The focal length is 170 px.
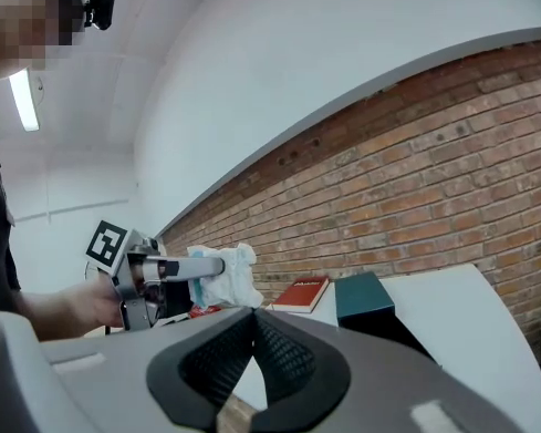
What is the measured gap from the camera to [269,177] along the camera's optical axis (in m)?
0.874

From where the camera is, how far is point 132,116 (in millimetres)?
1751

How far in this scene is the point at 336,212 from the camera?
2.255 ft

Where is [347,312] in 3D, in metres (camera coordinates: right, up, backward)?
(0.206, -0.246, -0.378)

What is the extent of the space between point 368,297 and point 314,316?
0.199 m

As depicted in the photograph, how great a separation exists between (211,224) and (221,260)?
1142mm

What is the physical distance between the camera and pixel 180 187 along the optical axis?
1244 mm

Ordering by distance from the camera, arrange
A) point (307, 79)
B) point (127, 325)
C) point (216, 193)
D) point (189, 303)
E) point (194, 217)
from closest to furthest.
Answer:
point (127, 325), point (189, 303), point (307, 79), point (216, 193), point (194, 217)

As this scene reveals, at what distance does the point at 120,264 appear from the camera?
14.3 cm

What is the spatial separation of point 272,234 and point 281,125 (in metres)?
0.541

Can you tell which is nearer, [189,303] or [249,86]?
[189,303]

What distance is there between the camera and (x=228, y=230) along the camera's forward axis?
115.6cm

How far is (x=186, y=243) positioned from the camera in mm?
1662

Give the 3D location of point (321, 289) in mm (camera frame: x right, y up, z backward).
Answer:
(213, -296, -638)

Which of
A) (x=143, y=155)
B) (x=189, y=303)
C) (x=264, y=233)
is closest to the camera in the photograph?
(x=189, y=303)

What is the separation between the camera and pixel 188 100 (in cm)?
101.6

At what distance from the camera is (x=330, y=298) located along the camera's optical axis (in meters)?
0.590

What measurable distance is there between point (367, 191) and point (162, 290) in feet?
2.289

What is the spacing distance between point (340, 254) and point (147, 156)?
2.333 m

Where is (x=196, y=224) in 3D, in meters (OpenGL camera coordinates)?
(-0.682, -0.067, -1.445)

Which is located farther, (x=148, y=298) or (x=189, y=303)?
(x=189, y=303)

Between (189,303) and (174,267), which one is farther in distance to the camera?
(189,303)

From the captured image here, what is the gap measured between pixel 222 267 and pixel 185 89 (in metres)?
1.465
